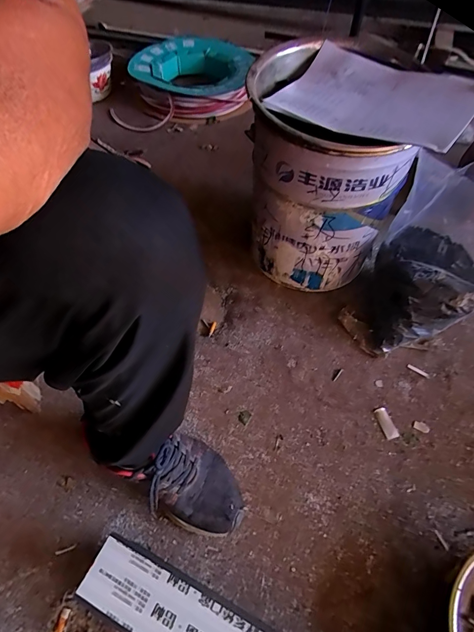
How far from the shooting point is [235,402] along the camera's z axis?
653 mm

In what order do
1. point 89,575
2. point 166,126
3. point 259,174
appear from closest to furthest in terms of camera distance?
point 89,575
point 259,174
point 166,126

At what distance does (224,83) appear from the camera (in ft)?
3.77

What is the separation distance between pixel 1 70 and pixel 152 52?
1.31 m

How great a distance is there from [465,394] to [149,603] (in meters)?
0.60

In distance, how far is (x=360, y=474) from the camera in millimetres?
586

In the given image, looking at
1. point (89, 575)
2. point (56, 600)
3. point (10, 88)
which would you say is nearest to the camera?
point (10, 88)

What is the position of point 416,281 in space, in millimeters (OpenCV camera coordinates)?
(326, -62, 658)

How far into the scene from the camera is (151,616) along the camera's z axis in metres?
0.41

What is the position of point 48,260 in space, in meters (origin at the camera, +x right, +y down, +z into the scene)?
(-0.101, -0.030, 0.193)

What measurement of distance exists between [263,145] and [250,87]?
0.09m

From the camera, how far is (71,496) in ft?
1.83

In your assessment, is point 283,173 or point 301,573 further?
point 283,173

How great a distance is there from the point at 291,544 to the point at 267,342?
0.34m

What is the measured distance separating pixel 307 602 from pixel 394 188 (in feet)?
2.10

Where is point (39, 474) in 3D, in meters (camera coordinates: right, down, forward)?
(-0.318, 0.254, 0.574)

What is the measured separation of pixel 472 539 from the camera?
0.54 metres

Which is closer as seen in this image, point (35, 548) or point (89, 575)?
point (89, 575)

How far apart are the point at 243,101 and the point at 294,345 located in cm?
83.0

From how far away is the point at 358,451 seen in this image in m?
0.61

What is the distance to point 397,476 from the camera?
58.6 cm

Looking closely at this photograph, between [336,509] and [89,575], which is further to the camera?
[336,509]

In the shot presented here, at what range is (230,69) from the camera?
1194 mm
